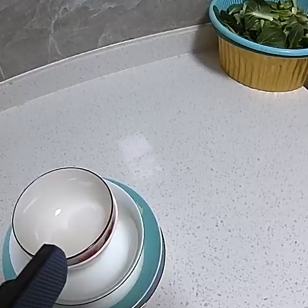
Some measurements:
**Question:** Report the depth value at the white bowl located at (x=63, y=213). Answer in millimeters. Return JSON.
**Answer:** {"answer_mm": 338}

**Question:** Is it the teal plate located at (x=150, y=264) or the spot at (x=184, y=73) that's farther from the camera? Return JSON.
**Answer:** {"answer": "spot at (x=184, y=73)"}

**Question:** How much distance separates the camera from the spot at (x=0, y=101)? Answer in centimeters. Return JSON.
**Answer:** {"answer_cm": 60.0}

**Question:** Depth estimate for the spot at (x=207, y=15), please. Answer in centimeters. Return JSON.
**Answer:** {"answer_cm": 65.0}

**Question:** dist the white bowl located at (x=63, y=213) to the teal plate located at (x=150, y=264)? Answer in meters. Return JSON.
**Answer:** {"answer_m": 0.112}

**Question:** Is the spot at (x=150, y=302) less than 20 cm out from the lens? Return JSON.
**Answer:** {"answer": false}

